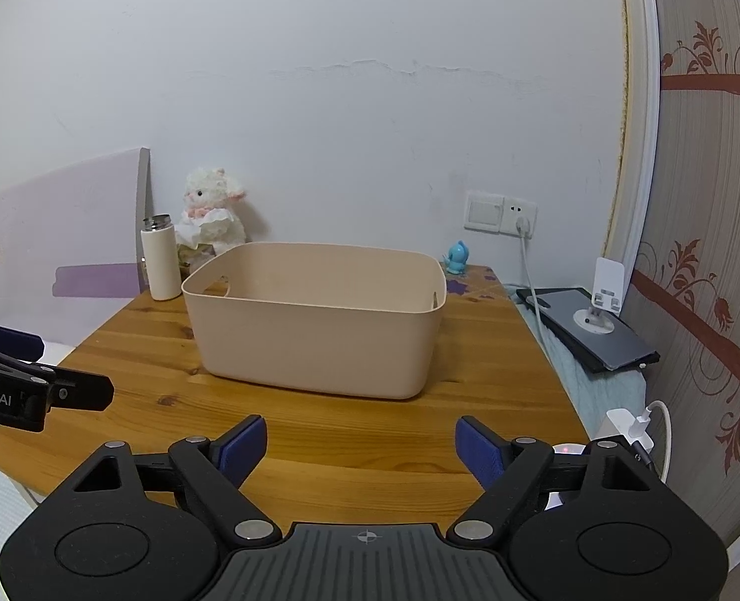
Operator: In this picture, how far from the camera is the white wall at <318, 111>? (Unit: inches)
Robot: About 29.3 in.
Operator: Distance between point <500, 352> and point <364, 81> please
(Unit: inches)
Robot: About 24.5 in.
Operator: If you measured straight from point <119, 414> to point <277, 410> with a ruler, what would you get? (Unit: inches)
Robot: About 7.7 in.
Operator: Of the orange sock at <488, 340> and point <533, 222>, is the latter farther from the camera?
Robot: No orange sock visible.
